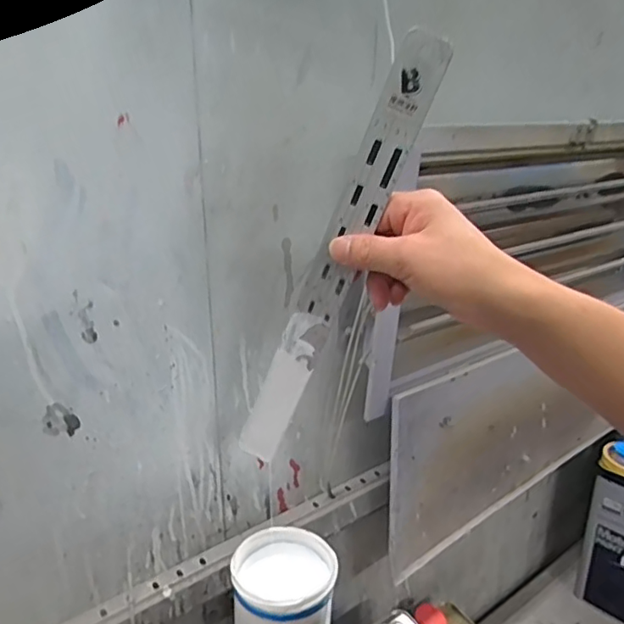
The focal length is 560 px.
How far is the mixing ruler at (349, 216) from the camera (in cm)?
41.4
